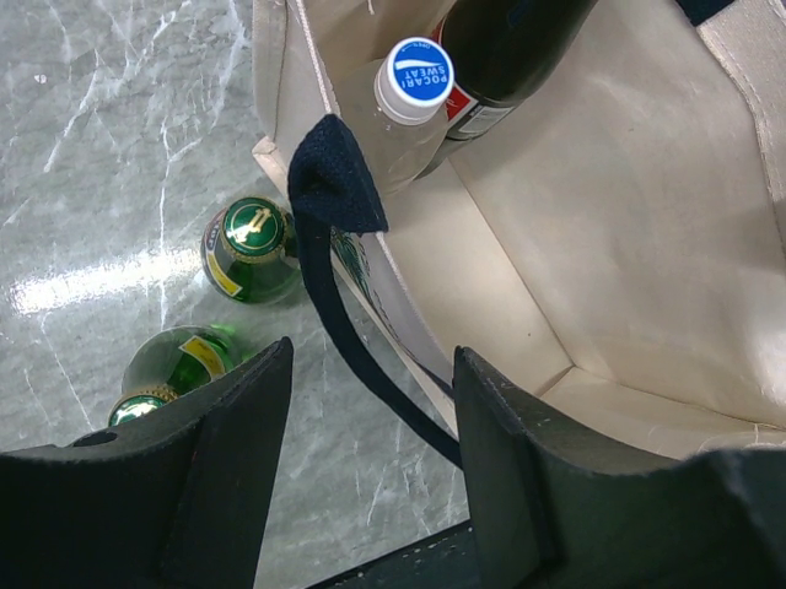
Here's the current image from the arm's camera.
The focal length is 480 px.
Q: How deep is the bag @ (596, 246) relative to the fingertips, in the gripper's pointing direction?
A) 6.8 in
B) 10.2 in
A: A)
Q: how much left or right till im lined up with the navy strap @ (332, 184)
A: left: 0.5 in
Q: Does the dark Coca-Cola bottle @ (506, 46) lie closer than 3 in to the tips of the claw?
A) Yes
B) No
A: B)
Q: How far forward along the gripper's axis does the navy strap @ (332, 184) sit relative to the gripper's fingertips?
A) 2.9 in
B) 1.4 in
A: B)
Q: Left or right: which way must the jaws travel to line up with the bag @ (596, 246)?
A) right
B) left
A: A)
